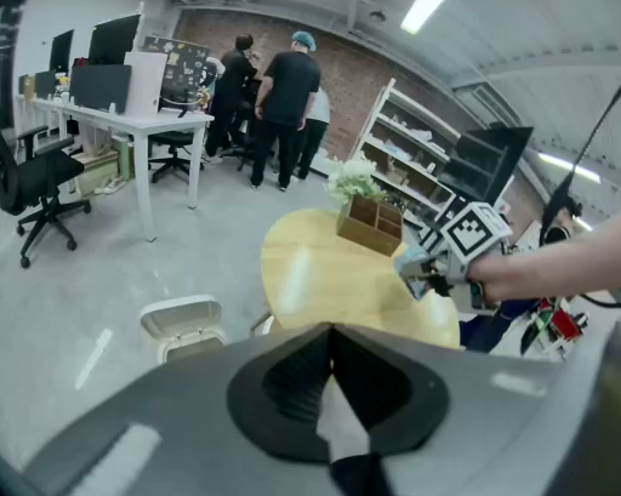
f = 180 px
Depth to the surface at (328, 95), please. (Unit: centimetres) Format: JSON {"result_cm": 258.7}
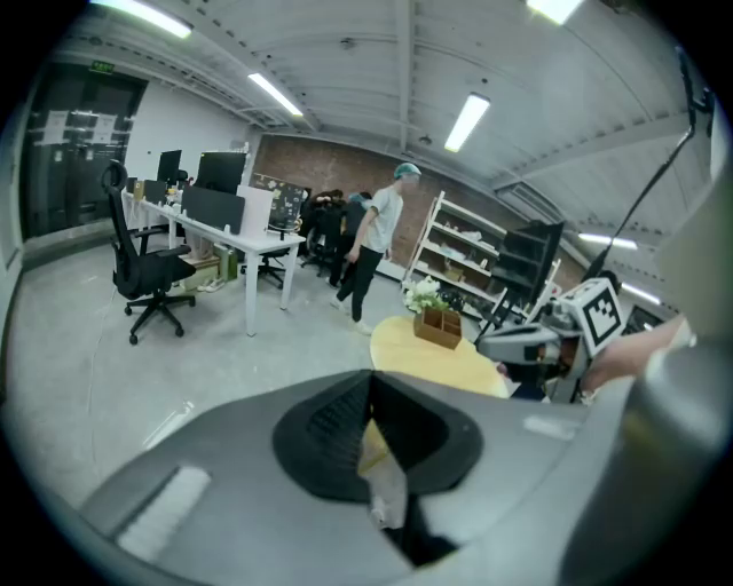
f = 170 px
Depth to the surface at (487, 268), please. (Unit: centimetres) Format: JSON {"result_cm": 316.5}
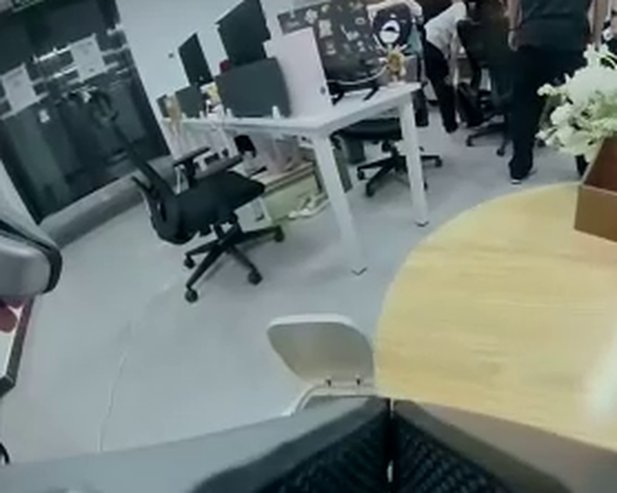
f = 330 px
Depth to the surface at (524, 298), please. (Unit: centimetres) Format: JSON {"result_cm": 32.0}
